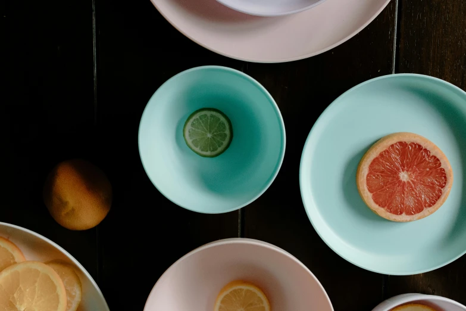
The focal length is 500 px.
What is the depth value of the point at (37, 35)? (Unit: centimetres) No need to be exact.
Roughly 54 centimetres from the viewpoint.

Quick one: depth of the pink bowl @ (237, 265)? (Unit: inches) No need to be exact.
The camera is 20 inches from the pink bowl @ (237, 265).

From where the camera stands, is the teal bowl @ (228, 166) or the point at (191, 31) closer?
That's the point at (191, 31).

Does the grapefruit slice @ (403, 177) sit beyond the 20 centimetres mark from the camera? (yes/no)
Yes.

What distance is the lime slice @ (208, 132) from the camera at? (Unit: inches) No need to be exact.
Somewhere near 21 inches.

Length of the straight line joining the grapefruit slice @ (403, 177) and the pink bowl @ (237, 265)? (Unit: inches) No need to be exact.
Best guess: 8 inches.

